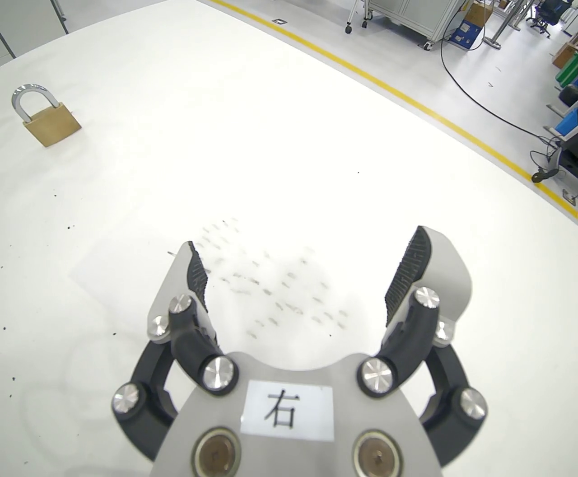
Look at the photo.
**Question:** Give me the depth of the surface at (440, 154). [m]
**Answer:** 0.28 m.

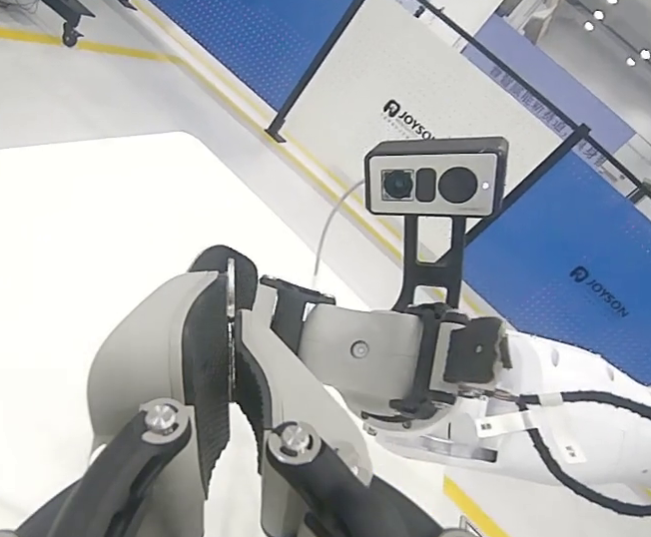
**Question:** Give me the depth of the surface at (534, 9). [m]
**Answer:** 5.69 m.

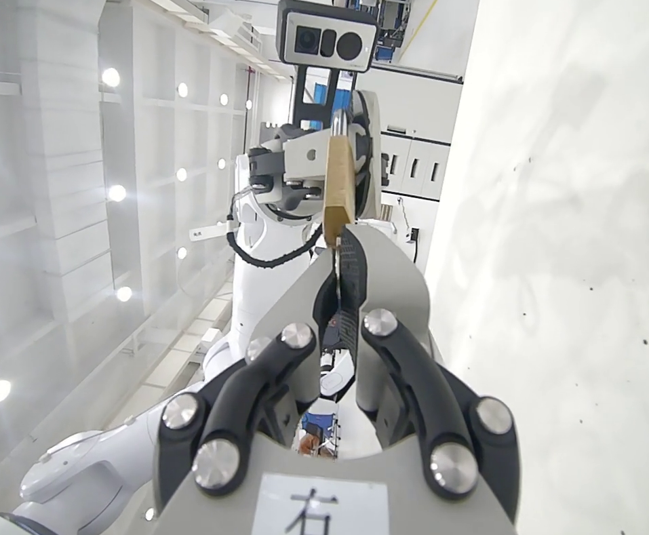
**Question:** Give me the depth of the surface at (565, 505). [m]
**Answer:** 0.19 m.

